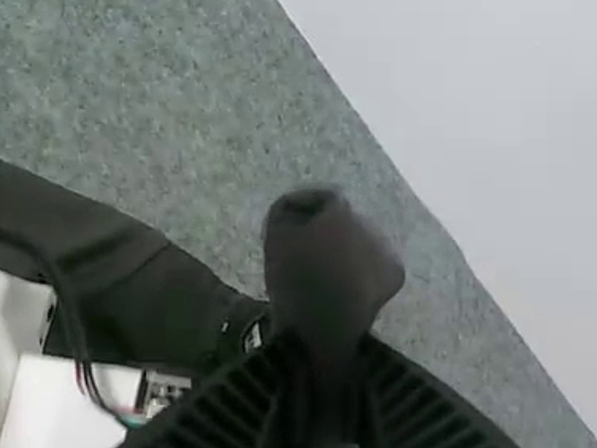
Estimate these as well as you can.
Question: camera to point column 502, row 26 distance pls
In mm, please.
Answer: 362 millimetres

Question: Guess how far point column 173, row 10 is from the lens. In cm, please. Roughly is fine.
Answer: 40 centimetres

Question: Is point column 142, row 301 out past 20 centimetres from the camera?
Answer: yes

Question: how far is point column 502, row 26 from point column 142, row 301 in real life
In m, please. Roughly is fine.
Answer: 0.23 metres

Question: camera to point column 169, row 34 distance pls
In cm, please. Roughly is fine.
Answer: 40 centimetres

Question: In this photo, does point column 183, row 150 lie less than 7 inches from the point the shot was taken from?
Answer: no

